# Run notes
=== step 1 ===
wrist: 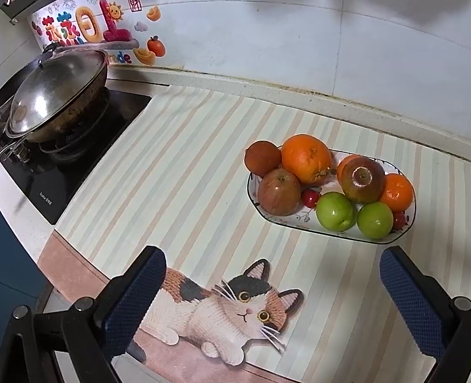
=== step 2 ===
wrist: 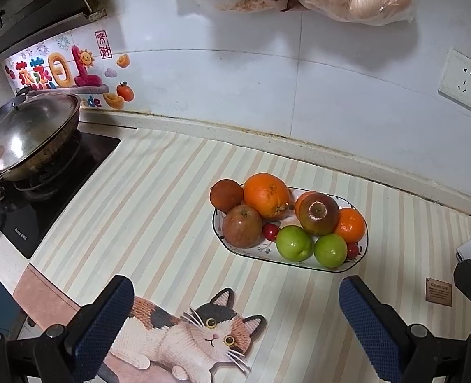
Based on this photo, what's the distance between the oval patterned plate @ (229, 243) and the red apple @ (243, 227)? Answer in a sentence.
The distance from the oval patterned plate @ (229, 243) to the red apple @ (243, 227) is 42 millimetres.
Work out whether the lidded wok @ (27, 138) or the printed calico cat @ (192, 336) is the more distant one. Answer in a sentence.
Of the lidded wok @ (27, 138) and the printed calico cat @ (192, 336), the one sitting further away is the lidded wok.
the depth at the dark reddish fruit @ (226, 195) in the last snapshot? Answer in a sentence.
The depth of the dark reddish fruit @ (226, 195) in the last snapshot is 407 millimetres.
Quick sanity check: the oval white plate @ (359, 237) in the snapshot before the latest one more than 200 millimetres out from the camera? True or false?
True.
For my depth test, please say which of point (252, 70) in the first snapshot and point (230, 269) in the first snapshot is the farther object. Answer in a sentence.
Between point (252, 70) in the first snapshot and point (230, 269) in the first snapshot, the more distant from the lens is point (252, 70) in the first snapshot.
